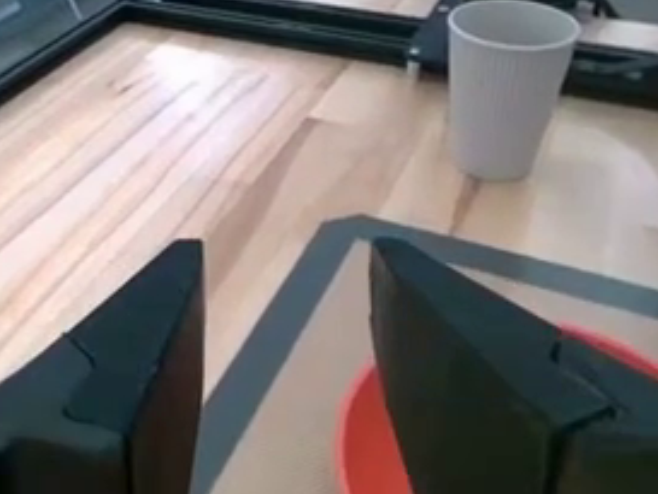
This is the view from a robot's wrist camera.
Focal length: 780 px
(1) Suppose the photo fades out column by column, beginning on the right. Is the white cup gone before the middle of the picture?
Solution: yes
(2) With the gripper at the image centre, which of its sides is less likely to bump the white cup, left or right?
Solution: left
